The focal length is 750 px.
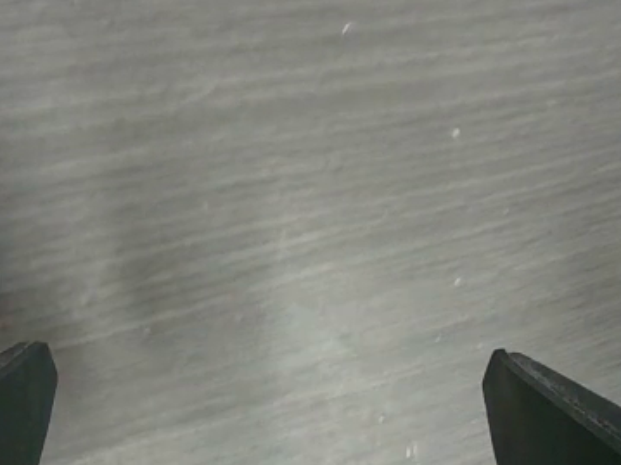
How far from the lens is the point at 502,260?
0.917 ft

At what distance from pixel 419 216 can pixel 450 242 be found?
1.6 cm

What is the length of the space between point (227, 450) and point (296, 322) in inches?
1.85

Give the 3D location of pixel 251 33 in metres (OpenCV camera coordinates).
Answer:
(-0.019, -0.063, 0.242)

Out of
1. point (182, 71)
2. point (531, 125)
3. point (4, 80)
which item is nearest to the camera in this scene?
point (4, 80)

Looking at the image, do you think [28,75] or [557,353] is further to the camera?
[557,353]

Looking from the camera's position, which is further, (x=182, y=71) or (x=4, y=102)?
(x=182, y=71)

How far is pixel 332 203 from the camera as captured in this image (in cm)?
25.2

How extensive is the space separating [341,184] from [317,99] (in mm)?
29

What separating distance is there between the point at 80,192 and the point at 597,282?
199mm

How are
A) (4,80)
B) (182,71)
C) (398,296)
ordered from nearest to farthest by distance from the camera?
(4,80) < (182,71) < (398,296)

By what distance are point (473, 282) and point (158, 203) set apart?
0.118 metres

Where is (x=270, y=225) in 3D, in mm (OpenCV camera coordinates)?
(-13, -2, 244)

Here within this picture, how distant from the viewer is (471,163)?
275 millimetres

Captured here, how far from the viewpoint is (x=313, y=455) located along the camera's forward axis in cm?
24.8

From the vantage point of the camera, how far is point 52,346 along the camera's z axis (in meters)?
0.215

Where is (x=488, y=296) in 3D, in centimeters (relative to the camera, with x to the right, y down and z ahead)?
(6.5, 2.4, 27.7)

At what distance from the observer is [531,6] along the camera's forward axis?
0.287m

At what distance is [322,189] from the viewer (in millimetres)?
251

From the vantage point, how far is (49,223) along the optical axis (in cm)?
21.6

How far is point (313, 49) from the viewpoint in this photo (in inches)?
9.88

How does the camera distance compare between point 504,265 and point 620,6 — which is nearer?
point 504,265

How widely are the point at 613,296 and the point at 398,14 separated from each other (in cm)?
13.9
